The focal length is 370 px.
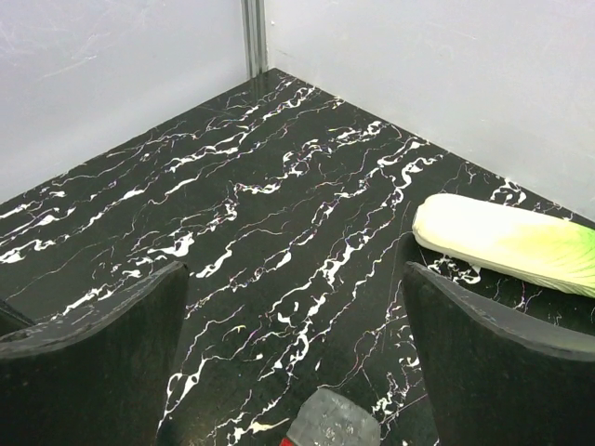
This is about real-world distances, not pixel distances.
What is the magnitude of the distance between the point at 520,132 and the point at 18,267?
67.1 centimetres

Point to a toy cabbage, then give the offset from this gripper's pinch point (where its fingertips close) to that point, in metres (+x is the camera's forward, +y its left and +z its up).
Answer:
(507, 237), offset (0.247, -0.228, 0.008)

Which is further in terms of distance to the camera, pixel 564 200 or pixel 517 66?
pixel 564 200

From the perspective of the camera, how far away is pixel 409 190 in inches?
20.92

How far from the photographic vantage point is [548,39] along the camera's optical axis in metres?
0.424

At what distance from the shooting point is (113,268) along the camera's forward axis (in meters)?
0.430

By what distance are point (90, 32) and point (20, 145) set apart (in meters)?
0.187

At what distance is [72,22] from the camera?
48.2cm

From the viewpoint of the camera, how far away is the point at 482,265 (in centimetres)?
42.7

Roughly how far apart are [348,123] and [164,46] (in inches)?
13.02

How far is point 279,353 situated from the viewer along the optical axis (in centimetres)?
37.2

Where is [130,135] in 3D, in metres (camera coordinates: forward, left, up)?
(0.595, 0.280, 0.151)

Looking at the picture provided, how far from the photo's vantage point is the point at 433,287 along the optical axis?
114 mm

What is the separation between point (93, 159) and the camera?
55.3 centimetres

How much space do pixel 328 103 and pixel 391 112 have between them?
0.119 m

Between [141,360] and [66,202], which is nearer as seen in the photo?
[141,360]

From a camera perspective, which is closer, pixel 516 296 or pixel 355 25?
pixel 516 296

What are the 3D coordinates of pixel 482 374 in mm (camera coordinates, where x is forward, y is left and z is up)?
(84, -42, -34)
